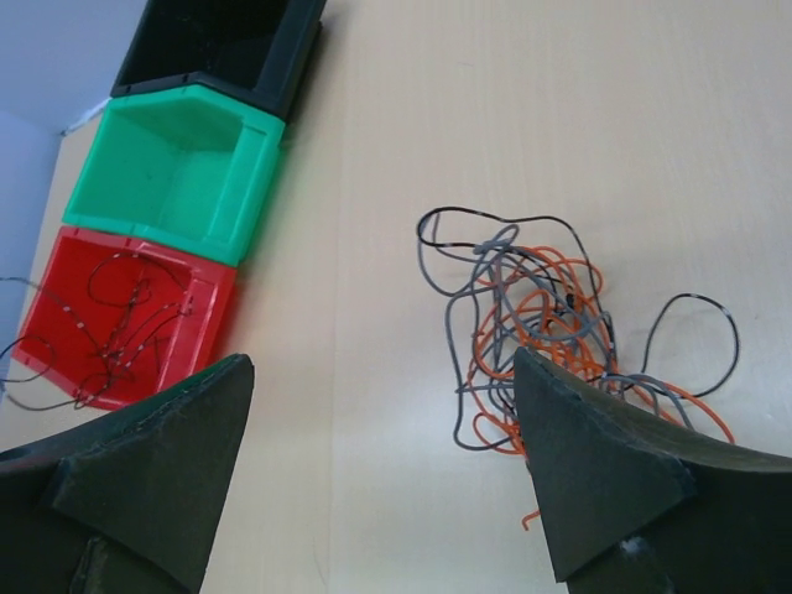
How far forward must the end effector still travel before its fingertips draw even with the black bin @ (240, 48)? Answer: 416mm
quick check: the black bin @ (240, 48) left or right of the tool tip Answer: Left
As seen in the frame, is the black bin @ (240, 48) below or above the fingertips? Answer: Above
